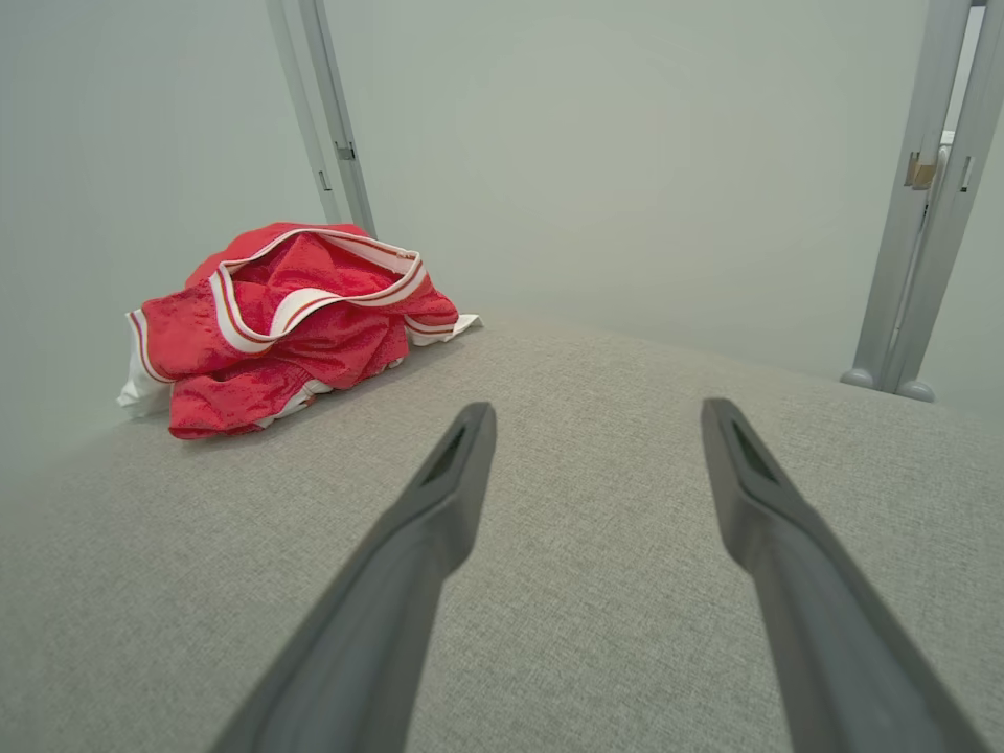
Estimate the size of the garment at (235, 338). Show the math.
True size ≈ 26.4 cm
Edges: (120, 394), (416, 253)
Size in pixels = √((416 − 120)² + (394 − 253)²) = 328 px
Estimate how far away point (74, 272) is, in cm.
68.2
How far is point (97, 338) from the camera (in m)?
0.720
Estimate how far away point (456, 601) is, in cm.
23.5
